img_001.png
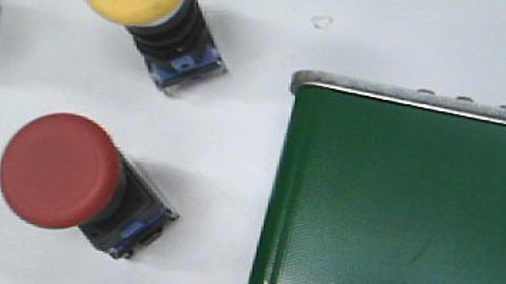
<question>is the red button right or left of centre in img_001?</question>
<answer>left</answer>
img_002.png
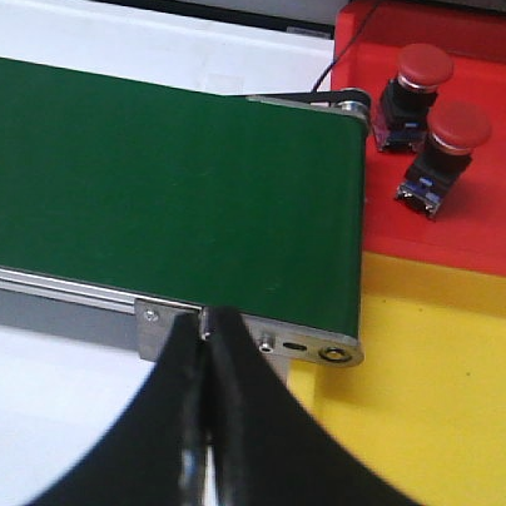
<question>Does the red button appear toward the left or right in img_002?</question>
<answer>right</answer>
